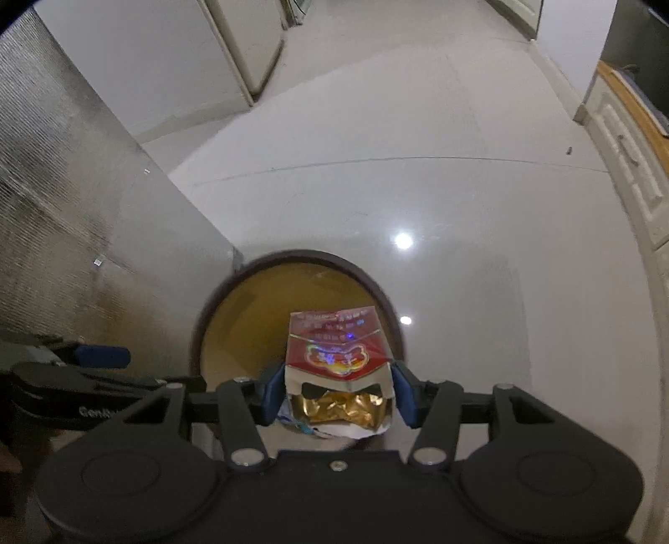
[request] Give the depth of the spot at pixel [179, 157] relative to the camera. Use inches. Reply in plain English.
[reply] The distance from the camera to the spot at pixel [179, 157] is 33.7 inches.
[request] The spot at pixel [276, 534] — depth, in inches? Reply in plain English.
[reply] The camera is separated from the spot at pixel [276, 534] by 1.4 inches.
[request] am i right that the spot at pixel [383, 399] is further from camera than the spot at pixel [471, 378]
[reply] No.
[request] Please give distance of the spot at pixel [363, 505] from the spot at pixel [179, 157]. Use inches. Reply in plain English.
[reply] From the spot at pixel [363, 505] to the spot at pixel [179, 157] it is 42.8 inches.
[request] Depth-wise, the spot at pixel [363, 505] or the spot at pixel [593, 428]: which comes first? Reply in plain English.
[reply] Of the spot at pixel [593, 428] and the spot at pixel [363, 505], the one nearer the lens is the spot at pixel [363, 505].
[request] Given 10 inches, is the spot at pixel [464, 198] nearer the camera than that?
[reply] No.
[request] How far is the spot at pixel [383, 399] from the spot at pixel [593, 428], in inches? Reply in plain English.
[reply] Measured point to point, the spot at pixel [383, 399] and the spot at pixel [593, 428] are 24.7 inches apart.
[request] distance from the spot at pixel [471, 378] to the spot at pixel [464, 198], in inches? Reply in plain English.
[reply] As the crow flies, the spot at pixel [471, 378] to the spot at pixel [464, 198] is 15.3 inches.
